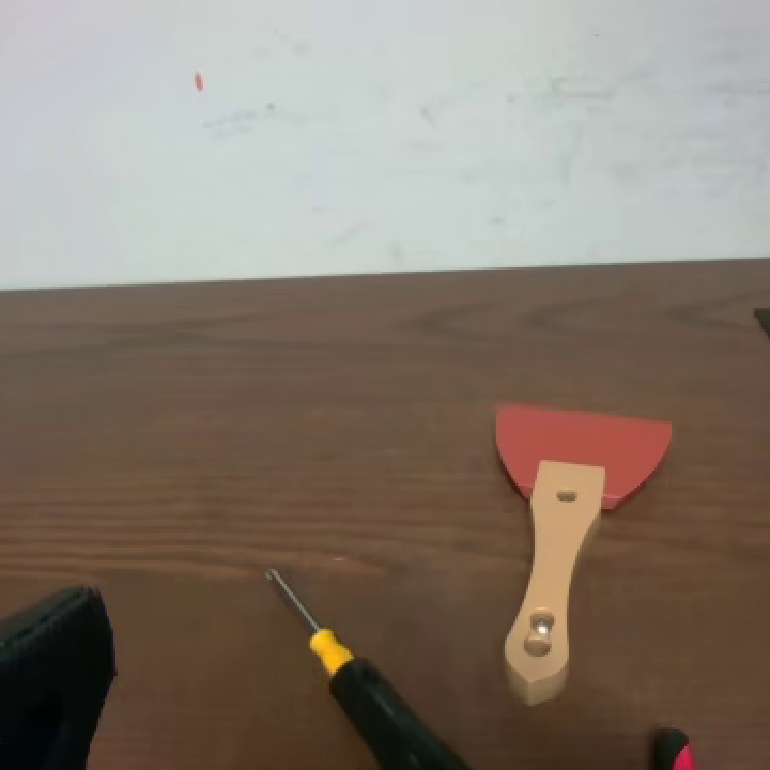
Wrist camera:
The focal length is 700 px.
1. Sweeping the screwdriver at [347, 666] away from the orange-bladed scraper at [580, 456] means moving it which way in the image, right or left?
left
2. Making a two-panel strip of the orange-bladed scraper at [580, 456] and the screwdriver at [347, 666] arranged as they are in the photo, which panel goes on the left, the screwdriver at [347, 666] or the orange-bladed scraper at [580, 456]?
the screwdriver
